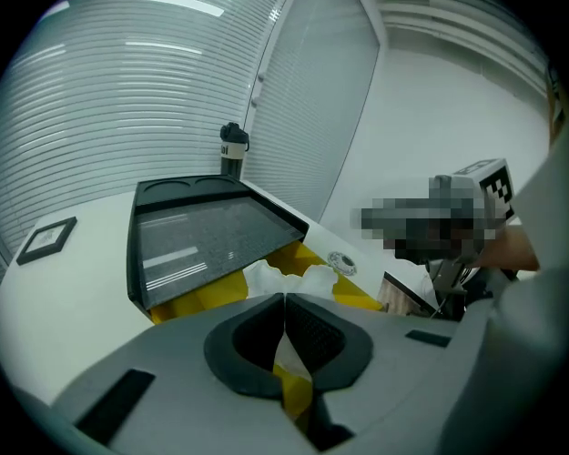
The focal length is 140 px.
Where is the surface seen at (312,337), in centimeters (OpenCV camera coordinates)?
(1.6, 6.3, 6.6)

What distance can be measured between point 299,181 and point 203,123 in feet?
2.14

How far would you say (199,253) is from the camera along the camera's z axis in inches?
4.83

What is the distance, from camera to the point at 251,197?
25.4cm

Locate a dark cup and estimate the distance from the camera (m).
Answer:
(232, 149), 0.377 m

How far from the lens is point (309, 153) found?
2.591 ft

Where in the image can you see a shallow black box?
(209, 235)

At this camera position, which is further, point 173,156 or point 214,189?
point 173,156

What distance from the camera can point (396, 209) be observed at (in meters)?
0.12

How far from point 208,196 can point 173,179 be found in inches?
3.91

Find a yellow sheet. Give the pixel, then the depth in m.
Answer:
(304, 262), 0.202 m

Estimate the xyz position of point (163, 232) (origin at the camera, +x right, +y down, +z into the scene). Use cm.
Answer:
(-13.9, 0.6, 12.8)

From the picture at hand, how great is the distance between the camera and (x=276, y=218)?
214 millimetres

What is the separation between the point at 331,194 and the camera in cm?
136.2

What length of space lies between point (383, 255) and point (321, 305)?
1.49m

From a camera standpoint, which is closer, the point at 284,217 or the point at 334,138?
the point at 284,217

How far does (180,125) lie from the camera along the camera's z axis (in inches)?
11.64

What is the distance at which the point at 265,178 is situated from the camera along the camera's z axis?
66.8 centimetres

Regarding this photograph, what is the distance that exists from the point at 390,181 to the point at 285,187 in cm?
94.0

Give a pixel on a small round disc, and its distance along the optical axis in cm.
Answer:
(341, 262), 26.5 cm

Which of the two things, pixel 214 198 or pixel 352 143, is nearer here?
pixel 214 198
